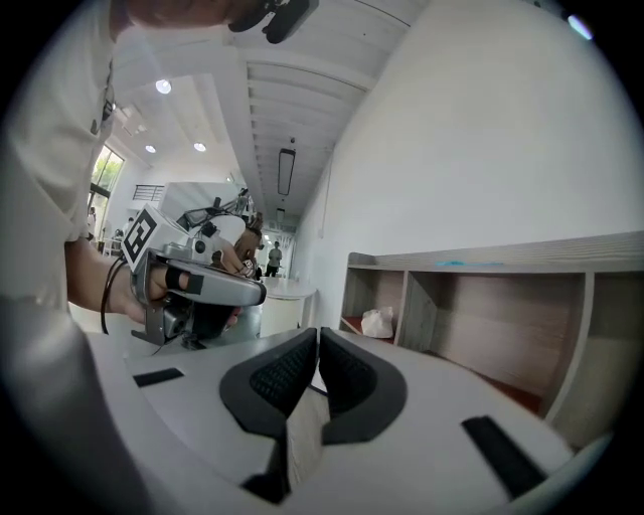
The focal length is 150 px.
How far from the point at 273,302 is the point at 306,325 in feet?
2.75

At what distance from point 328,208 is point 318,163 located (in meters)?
1.11

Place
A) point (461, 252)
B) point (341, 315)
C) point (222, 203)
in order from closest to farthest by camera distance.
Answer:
point (461, 252) < point (341, 315) < point (222, 203)

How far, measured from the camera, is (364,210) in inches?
32.08

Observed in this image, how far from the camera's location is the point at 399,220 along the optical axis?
0.53m

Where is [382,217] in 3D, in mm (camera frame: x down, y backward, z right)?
(-175, -641, 272)

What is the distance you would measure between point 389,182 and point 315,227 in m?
1.49

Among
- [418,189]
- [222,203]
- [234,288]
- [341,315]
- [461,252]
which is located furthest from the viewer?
[222,203]

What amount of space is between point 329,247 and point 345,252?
362 millimetres

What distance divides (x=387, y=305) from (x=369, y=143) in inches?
37.96

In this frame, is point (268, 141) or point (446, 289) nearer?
point (446, 289)

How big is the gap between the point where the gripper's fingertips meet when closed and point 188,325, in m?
0.17

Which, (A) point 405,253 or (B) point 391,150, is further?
(B) point 391,150

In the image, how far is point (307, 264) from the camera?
7.228 feet

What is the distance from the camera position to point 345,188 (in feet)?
3.79

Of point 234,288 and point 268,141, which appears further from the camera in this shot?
point 268,141

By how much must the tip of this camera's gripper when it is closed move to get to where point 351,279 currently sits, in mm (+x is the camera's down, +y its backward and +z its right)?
(39, -499, 126)

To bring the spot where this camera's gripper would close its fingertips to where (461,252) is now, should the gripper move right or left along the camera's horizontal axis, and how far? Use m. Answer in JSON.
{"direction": "right", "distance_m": 0.343}

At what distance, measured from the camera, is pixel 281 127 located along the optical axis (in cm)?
150.5

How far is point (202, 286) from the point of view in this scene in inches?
4.99

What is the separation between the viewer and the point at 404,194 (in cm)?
51.6

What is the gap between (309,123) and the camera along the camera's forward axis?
4.734 feet

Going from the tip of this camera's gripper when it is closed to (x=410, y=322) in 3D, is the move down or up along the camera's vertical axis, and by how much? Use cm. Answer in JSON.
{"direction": "down", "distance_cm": 10.0}

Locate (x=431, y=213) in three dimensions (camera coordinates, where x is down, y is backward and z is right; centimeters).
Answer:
(-13.1, -39.2, 33.0)

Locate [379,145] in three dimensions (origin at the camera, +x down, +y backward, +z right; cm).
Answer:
(-62.0, -70.0, 31.9)

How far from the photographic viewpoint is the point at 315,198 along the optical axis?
8.060ft

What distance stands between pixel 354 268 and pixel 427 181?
1.298 ft
